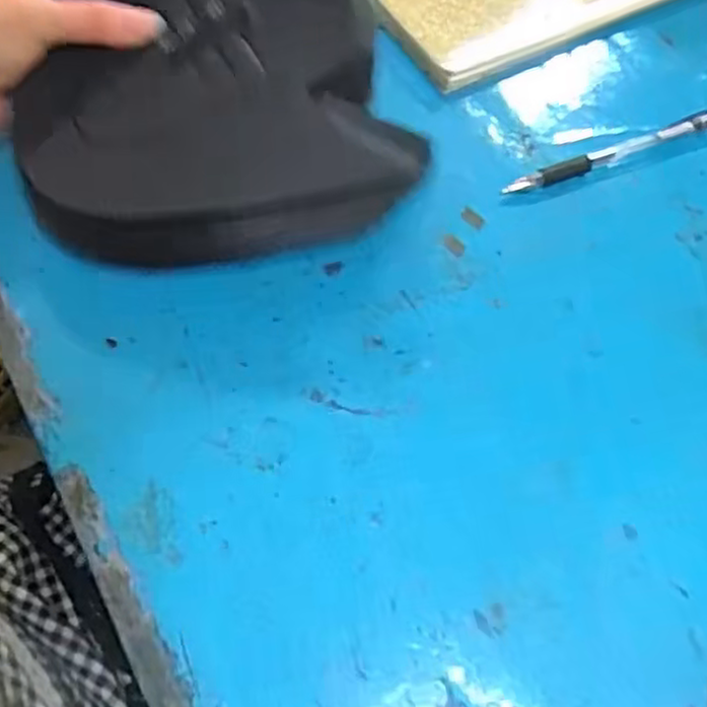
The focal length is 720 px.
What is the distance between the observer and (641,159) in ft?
1.368

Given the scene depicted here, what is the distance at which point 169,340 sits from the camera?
0.346 m

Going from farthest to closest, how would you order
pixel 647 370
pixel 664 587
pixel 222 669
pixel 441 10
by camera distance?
pixel 441 10 > pixel 647 370 > pixel 664 587 > pixel 222 669

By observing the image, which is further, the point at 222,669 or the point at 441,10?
the point at 441,10

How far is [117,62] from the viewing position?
1.064ft

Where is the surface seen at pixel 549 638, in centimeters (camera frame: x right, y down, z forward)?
(7.7, 11.3, 31.2)

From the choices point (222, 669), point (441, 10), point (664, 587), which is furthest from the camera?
point (441, 10)

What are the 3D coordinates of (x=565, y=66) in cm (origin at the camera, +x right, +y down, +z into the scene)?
(13.0, -18.0, 44.3)

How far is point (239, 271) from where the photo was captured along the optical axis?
0.365 m

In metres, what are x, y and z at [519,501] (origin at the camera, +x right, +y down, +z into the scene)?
(0.072, 0.063, 0.333)

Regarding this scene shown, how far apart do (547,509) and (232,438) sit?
0.143 metres

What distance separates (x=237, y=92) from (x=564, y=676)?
0.286m

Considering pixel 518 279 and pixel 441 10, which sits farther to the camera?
pixel 441 10

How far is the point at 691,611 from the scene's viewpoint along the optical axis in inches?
12.68

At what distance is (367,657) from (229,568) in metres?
0.066

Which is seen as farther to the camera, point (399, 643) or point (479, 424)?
point (479, 424)

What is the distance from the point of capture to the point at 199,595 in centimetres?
30.5

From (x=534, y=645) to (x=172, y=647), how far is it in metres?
0.145

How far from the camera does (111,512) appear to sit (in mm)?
312

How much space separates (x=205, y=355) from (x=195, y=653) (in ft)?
0.418

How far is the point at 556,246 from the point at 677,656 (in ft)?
0.637

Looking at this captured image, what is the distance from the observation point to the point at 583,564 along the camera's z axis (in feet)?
1.068

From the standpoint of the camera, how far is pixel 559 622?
12.39 inches
